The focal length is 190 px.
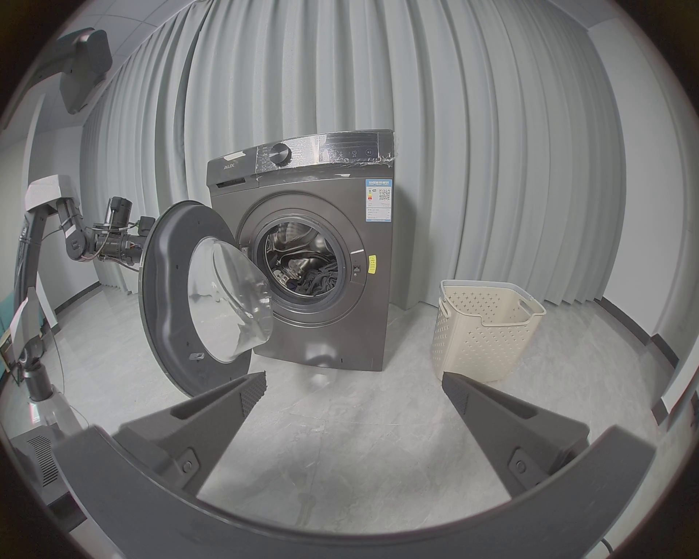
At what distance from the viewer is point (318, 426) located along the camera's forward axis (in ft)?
1.76

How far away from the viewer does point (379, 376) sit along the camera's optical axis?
73.1cm

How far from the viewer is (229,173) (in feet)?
1.56

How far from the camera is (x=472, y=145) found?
764 millimetres

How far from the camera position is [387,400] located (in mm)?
627

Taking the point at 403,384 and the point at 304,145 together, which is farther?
the point at 403,384

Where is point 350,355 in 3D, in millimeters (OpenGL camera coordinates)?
(5, -296, -711)

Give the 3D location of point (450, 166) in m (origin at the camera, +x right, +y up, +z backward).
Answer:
(0.534, 0.602, -0.842)

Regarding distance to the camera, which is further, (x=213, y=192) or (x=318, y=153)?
(x=213, y=192)

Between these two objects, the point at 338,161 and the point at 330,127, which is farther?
the point at 330,127

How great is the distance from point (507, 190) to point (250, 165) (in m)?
1.25

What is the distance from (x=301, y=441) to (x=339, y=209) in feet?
2.39

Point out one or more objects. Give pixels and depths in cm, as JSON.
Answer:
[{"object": "basket", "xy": [488, 327], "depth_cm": 52.2}, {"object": "machine", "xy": [319, 188], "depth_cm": 47.4}]

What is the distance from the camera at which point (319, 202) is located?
497 millimetres

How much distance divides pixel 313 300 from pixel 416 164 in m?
0.82

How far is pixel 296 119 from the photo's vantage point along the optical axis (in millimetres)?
778

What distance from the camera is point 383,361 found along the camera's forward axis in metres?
0.81

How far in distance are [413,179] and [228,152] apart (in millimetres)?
1080
